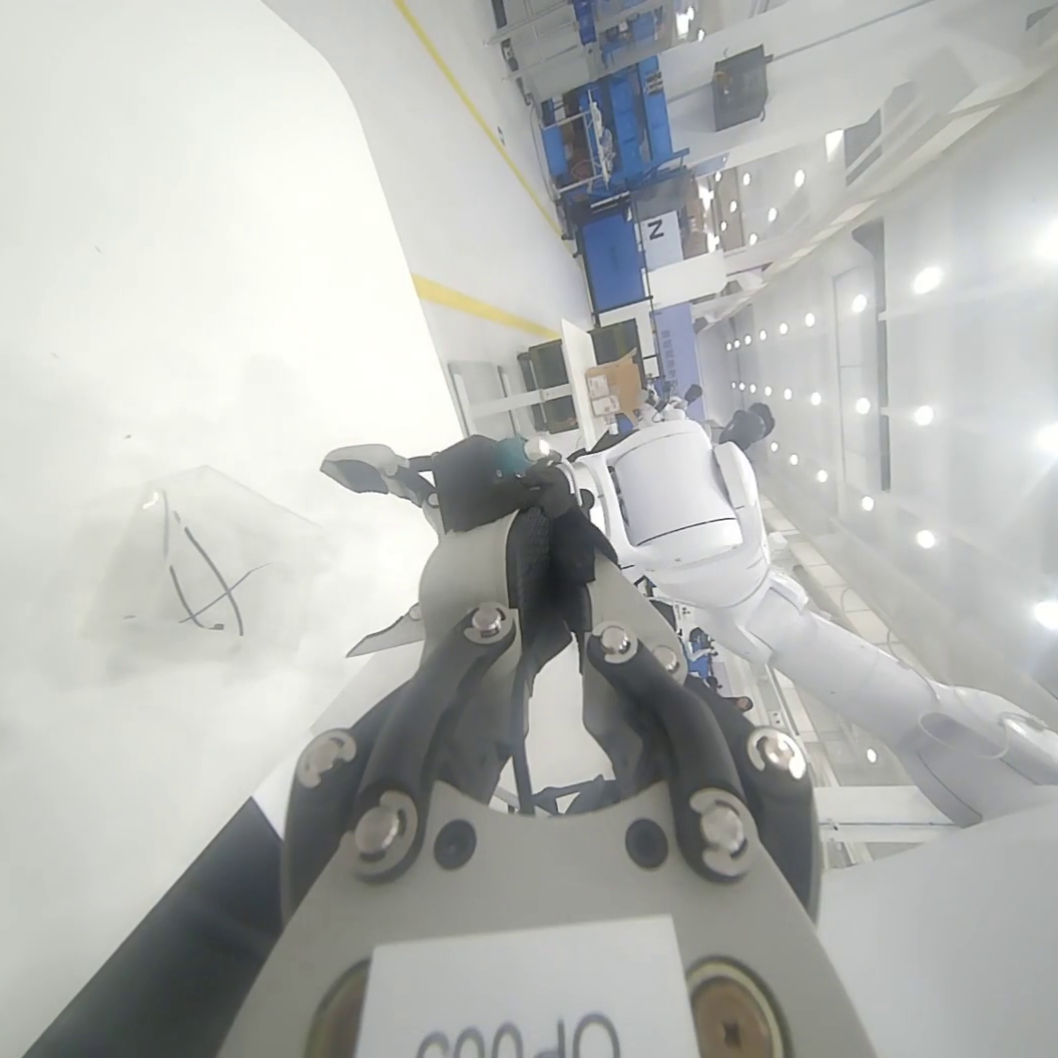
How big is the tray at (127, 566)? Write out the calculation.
Physical size ≈ 12.2 cm
Edge pixels: (179, 660), (250, 489)
Apparent size = √((250 - 179)² + (660 - 489)²) = 185 px
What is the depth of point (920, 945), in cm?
29.5
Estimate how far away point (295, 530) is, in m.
0.36
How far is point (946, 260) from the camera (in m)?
4.45
